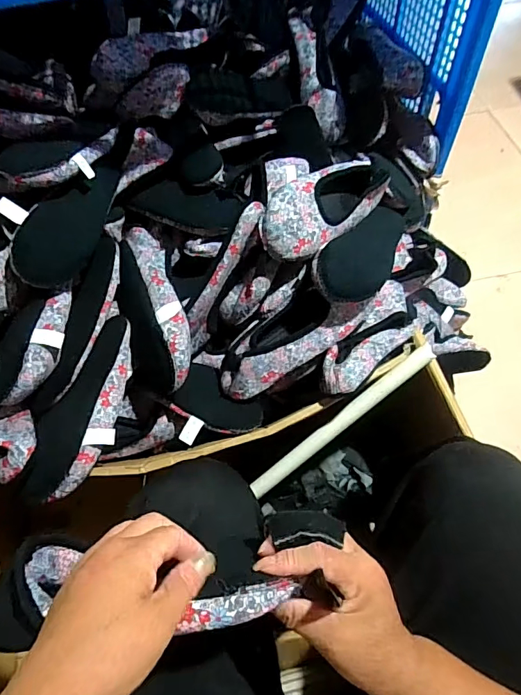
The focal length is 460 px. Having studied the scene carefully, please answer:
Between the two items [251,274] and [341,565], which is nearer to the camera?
[341,565]

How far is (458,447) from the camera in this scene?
0.425 m

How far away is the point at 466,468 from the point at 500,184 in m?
1.244

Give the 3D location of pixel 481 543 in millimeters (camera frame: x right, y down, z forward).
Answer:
(191, 169, 395)

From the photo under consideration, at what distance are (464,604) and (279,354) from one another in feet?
1.130

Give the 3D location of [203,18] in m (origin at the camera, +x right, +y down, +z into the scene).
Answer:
(-0.105, -0.613, 0.852)

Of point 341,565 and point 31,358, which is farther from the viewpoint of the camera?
point 31,358

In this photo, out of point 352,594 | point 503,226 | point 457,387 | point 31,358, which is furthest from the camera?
point 457,387

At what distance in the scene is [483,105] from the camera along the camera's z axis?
5.240 feet

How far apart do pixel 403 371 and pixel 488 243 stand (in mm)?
965

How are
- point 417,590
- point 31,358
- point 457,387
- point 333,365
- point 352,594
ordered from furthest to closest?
point 457,387 → point 333,365 → point 31,358 → point 417,590 → point 352,594

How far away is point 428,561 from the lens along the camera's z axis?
15.80 inches

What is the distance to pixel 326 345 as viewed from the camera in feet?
2.079

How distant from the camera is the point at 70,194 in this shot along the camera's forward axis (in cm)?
65.0

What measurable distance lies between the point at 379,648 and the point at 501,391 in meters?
1.244

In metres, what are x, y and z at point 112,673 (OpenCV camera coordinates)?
(-0.078, 0.171, 0.241)

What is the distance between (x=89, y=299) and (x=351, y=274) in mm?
367

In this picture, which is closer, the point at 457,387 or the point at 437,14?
the point at 437,14

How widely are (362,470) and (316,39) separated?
791mm

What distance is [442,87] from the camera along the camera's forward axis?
0.789 m

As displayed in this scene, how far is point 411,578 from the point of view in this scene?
40.8 cm

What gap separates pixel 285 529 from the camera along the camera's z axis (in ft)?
1.093

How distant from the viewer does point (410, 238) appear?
815mm
